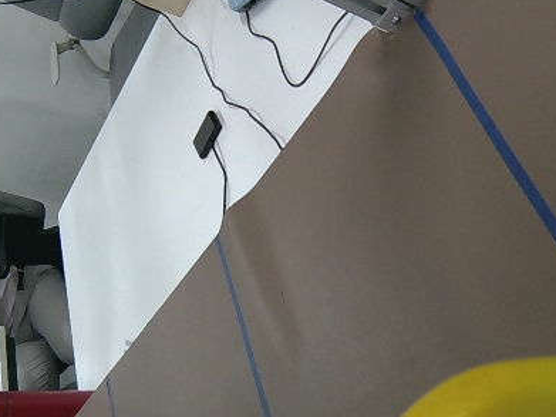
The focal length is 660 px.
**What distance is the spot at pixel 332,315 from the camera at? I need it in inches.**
About 26.5 in.

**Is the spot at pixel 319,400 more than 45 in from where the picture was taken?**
No

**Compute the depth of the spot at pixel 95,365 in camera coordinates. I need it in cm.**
145.3 cm from the camera.

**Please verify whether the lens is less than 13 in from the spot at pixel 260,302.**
No

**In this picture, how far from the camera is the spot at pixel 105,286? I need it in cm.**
I'd estimate 146.9 cm.

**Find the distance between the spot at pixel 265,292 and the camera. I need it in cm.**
Its depth is about 77.7 cm.

